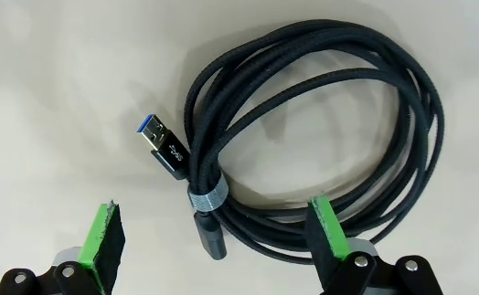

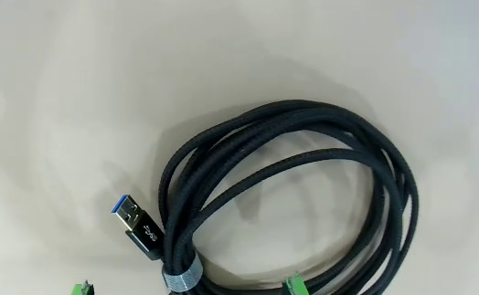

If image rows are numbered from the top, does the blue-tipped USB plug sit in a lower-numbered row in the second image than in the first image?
no

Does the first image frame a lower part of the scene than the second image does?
yes

